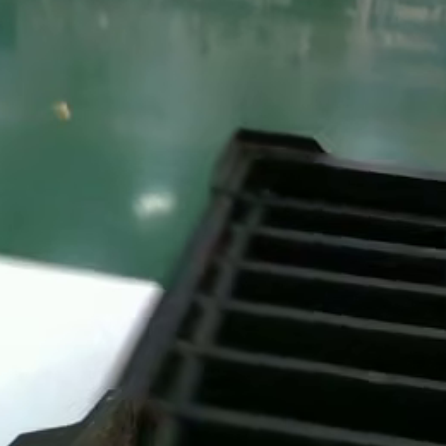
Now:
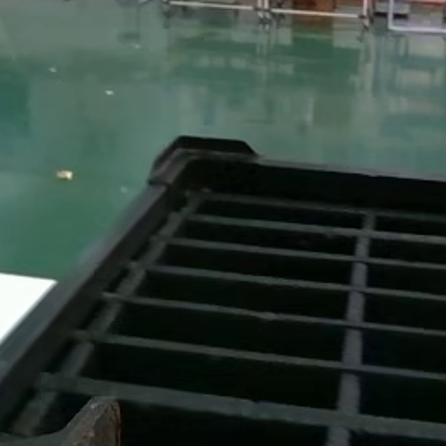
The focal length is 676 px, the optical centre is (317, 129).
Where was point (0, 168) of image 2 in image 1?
out of view
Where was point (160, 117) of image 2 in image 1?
[153, 47]
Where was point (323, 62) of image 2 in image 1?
out of view
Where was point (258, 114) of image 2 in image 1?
[251, 46]
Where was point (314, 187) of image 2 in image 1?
[393, 194]
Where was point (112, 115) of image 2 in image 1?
[107, 47]
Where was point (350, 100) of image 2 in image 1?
[352, 37]
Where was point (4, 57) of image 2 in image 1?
out of view
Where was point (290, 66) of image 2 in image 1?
out of view
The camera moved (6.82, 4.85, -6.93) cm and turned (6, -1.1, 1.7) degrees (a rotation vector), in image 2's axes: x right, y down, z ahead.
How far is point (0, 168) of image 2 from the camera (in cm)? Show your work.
In image 1: out of view, so can't triangulate
Depth by eye ~ 273.9 cm
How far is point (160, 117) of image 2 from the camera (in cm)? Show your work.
In image 1: (153, 47)
Lens distortion: small
Corrected for the turn = (153, 47) rotated by (-6, 1.1, -1.7) degrees = (166, 123)
Parallax in x = 166 - 160 = 6 px, too small to triangulate
Depth by eye ~ 347.2 cm
